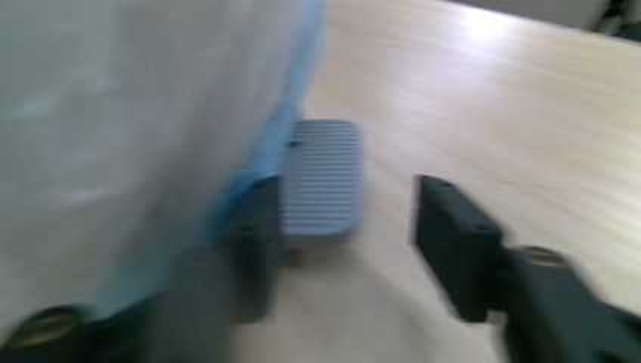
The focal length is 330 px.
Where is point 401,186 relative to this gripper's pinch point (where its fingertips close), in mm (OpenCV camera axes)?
(33, -4, 58)

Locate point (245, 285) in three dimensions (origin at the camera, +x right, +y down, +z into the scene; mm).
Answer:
(-16, 23, 72)

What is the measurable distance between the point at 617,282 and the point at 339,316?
11.0 centimetres

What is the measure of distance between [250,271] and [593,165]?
0.616 ft

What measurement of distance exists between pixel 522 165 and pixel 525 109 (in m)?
0.053

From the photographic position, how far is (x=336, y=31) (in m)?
0.303

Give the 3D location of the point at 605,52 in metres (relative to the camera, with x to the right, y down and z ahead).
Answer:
(0.212, -0.096, 0.243)

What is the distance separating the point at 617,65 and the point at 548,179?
13.8 cm

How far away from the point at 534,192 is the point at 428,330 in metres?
0.091

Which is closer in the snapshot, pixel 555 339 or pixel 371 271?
pixel 555 339

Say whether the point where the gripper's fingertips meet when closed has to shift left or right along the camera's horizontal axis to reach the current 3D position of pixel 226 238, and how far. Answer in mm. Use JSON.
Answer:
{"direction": "left", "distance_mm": 28}

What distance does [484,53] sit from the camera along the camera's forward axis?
0.840 ft

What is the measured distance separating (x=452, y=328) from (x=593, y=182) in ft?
0.363

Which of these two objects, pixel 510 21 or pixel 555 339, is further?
pixel 510 21

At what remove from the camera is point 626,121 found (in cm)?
19.0

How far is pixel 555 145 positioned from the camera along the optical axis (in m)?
0.181

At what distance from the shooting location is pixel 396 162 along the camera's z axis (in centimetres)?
18.2

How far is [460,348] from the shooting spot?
0.117 metres

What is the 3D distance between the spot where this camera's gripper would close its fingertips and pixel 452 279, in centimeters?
4.4

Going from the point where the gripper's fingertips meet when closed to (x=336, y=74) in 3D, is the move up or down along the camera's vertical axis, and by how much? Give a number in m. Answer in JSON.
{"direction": "up", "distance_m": 0.088}

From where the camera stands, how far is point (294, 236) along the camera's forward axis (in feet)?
0.351

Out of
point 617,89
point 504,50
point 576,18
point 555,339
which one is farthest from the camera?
point 576,18

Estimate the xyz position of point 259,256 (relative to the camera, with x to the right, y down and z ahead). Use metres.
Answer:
(-0.013, 0.016, 0.070)

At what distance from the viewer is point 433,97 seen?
0.725 ft

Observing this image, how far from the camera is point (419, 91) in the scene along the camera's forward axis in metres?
0.228

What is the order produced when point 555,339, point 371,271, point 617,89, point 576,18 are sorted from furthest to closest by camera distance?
point 576,18
point 617,89
point 371,271
point 555,339

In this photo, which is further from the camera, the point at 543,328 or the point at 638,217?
the point at 638,217
